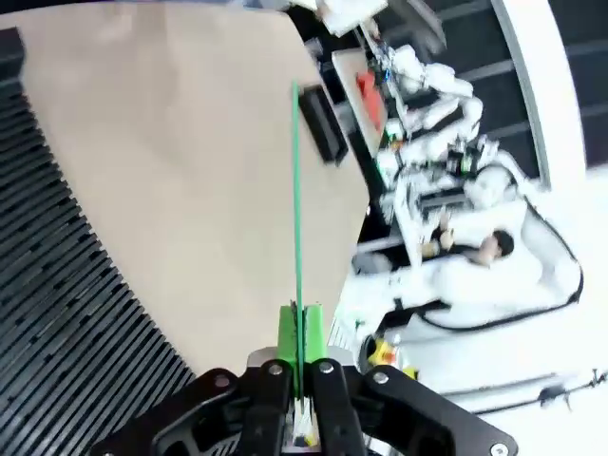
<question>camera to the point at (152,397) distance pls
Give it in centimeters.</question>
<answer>approximately 23.3 cm</answer>
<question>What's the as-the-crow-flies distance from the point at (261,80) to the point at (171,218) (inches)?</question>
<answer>approximately 14.7 in</answer>
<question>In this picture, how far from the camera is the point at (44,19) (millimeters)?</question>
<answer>approximately 212 mm</answer>
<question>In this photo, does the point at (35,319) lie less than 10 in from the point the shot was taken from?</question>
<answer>yes</answer>
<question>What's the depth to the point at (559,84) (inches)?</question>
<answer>approximately 121.5 in</answer>
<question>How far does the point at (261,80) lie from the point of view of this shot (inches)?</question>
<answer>approximately 23.1 in</answer>
